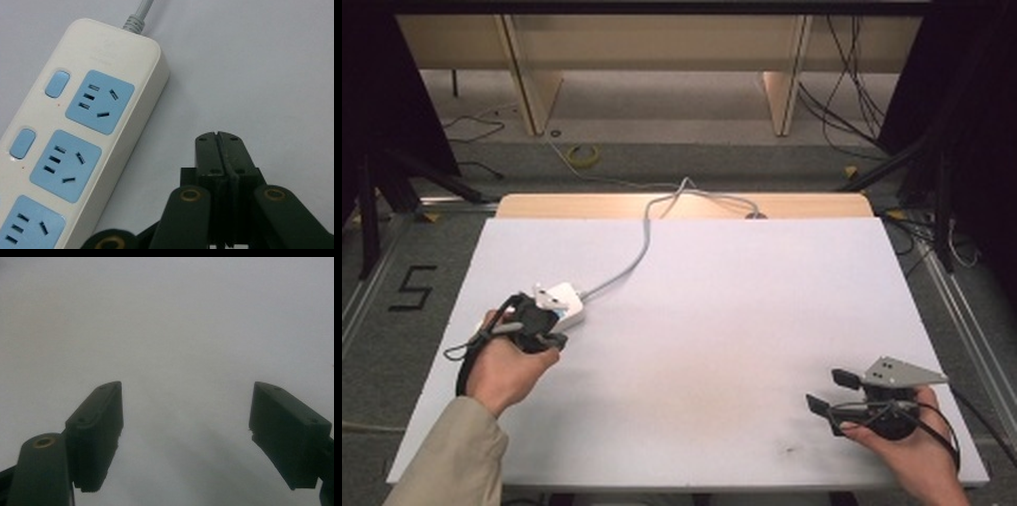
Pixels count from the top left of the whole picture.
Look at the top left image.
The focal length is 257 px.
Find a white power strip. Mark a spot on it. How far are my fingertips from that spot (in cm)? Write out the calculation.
Where the fingertips would meet: at (218, 150), depth ≈ 11.2 cm
White power strip: at (56, 141), depth ≈ 15.2 cm
Forward = object depth − fingertip depth = 15.2 − 11.2 = 4.0 cm
Right of the fingertips ≈ -9.3 cm
Down from the fingertips ≈ -0.3 cm
Distance = √(forward² + right² + down²) = √(4.0² + (-9.3)² + (-0.3)²) = 10.1 cm
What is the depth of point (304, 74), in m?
0.177
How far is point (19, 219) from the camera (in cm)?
14.3
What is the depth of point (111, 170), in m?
0.155
